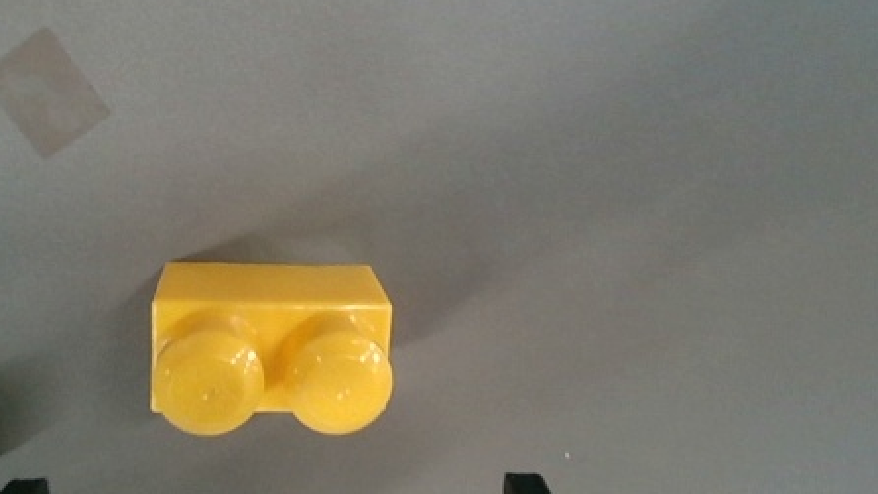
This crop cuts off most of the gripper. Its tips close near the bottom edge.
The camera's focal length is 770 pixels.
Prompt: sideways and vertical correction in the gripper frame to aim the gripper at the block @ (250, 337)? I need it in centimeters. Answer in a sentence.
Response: The in-plane displacement from the gripper axis to the block @ (250, 337) amounts to 0.9 centimeters to the left and 2.6 centimeters up.

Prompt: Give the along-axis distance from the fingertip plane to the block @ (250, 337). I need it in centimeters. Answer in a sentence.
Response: In the pointing direction, the distance still to close between the jaws and the block @ (250, 337) is 3.1 centimeters.

